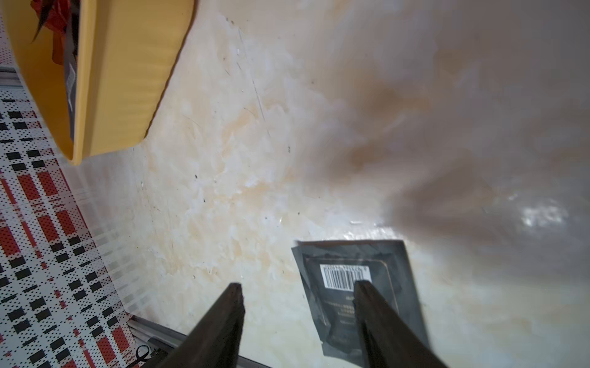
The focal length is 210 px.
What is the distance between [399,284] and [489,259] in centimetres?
4.5

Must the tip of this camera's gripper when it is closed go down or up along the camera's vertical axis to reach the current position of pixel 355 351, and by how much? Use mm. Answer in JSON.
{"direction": "down", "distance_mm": 67}

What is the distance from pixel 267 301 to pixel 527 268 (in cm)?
18.8

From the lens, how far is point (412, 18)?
0.09 meters

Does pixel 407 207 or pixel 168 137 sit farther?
pixel 168 137

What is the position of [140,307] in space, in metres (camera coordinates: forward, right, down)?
(0.496, -0.374, 0.283)

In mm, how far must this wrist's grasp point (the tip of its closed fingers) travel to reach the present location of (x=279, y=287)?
102

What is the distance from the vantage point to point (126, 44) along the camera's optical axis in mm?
138

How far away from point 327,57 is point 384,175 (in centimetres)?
6.9

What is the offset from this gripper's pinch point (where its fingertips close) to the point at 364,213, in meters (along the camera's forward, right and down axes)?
(0.031, 0.042, -0.032)

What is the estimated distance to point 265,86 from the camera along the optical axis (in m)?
0.14

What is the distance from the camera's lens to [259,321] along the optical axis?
0.22 m

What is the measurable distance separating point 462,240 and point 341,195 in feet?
0.21

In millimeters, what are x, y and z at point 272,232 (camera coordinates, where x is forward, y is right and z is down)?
(175, -19, 40)

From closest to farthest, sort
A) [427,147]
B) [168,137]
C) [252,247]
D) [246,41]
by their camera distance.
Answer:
[427,147]
[246,41]
[252,247]
[168,137]

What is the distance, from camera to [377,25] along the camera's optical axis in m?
0.10

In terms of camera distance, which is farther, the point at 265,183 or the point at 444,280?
the point at 265,183

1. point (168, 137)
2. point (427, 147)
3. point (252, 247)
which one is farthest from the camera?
point (168, 137)

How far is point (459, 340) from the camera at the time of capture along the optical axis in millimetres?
114

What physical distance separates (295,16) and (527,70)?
0.11m

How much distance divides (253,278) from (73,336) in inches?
29.27

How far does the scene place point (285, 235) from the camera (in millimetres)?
167

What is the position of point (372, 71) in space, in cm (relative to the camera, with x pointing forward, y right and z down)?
(10.5, 3.9, -5.2)

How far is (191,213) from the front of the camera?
0.24m

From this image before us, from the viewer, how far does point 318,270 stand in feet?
0.50

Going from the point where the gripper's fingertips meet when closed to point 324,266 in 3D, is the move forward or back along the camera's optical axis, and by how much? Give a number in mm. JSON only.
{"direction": "forward", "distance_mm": 54}

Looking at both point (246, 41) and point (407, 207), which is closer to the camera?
point (407, 207)
